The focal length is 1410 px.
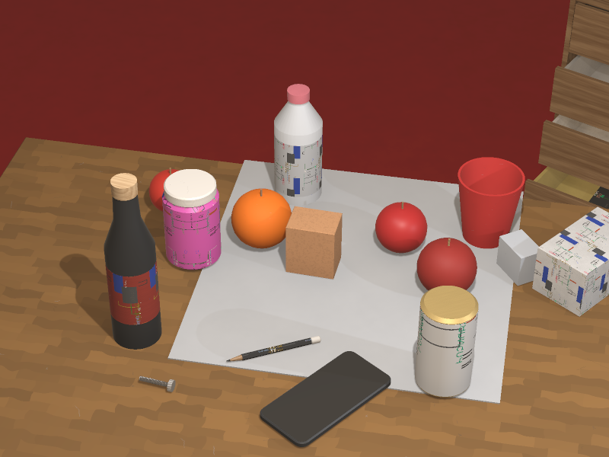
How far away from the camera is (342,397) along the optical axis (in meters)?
1.628

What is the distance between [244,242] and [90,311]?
8.78 inches

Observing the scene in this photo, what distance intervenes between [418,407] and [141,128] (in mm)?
2234

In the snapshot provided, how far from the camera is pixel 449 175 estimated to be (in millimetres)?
3578

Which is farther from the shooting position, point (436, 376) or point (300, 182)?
point (300, 182)

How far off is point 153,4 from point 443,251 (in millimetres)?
2700

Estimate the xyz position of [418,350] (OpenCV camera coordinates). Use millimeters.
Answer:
(132, 141, 1625)

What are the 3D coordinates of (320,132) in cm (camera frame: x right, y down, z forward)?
(2.2, -12.8, 188.3)

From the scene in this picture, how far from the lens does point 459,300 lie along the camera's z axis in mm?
1591

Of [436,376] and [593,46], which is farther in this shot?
[593,46]

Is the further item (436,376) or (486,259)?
(486,259)

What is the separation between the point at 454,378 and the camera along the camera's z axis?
1.618m

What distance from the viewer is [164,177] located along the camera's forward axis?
1.892 meters

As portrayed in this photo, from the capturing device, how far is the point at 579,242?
1765mm

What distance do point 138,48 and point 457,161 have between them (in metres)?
1.040

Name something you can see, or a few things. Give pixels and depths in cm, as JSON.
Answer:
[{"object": "box", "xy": [575, 263], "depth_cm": 173.2}, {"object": "can", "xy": [446, 340], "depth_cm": 158.1}]

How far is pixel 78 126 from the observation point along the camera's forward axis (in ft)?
12.292

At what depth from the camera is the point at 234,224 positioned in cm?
183.2
